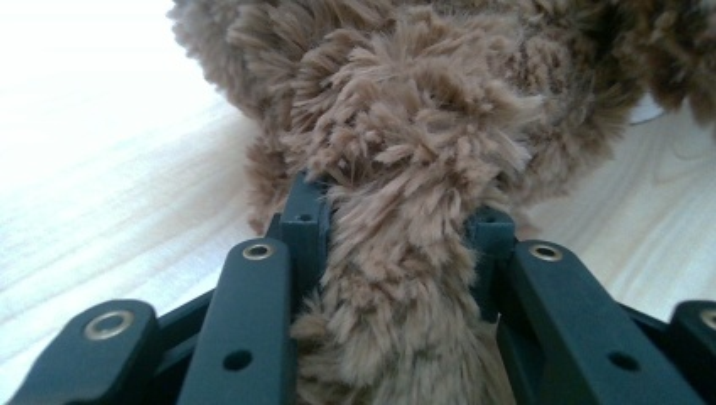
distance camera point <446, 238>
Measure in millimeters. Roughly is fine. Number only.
79
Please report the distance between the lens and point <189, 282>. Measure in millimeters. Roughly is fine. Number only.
138
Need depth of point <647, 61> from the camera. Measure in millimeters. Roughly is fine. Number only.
87
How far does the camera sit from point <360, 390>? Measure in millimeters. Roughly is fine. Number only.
77
